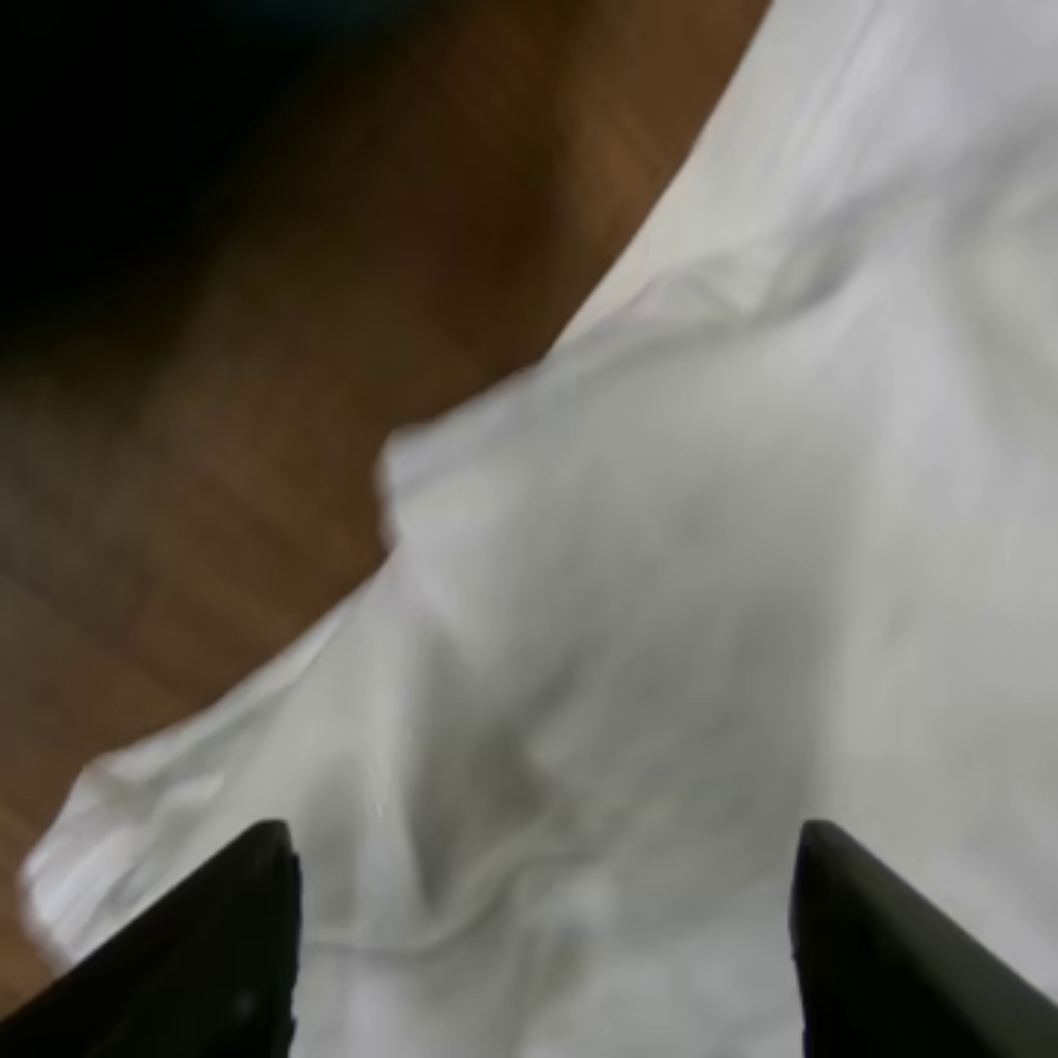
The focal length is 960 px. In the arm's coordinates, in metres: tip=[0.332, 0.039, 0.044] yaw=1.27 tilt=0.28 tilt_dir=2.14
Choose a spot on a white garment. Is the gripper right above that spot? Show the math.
White garment: pixel (953, 542)
Where the gripper would land: (480, 659)
Offset right in the image ≈ 0.081 m
Offset up in the image ≈ 0.017 m
Image right, in the arm's axes = (cos(yaw), sin(yaw)) = (cos(1.27), sin(1.27)) = (0.296, 0.955)
Image up, in the arm's axes = (-sin(yaw), cos(yaw)) = (-0.955, 0.296)
Move = offset right · image right + offset up · image up = 0.081 · (0.296, 0.955) + 0.017 · (-0.955, 0.296) = (0.008, 0.082) m
New position = tip + move = (0.332, 0.039) + (0.008, 0.082) = (0.340, 0.121) m
Length of the move = √(0.008² + 0.082²) = 0.082 m
Lined up (within 0.02 m)? 0.082 ≥ 0.02, so no
